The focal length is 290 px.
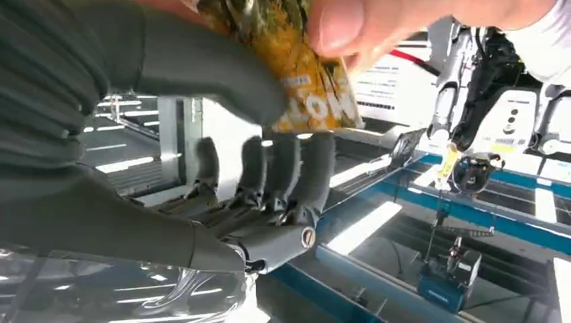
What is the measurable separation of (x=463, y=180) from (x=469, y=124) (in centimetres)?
39.1

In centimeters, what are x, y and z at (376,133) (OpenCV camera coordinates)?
(218.8, -73.5, 707.4)

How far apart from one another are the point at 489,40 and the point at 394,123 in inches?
218.76

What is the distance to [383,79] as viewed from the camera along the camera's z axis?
6.82 m

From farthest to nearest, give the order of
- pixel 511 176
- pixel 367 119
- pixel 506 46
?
pixel 367 119, pixel 511 176, pixel 506 46

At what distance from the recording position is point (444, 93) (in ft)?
5.07

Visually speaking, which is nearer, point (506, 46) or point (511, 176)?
point (506, 46)

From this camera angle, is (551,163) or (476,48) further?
(551,163)

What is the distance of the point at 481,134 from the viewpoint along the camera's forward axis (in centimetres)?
150.2

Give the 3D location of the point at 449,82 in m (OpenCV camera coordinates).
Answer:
(0.859, -0.428, 1.520)

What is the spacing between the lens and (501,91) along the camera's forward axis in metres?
1.42

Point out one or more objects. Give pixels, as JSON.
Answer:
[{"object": "yellow-printed card", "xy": [306, 75]}]

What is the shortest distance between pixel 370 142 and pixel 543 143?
5.72m

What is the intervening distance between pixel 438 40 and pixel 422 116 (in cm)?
385.0

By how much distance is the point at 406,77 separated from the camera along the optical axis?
6463 millimetres

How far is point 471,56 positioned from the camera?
4.889 ft

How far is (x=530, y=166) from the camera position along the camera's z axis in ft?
18.60

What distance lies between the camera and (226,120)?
3948mm
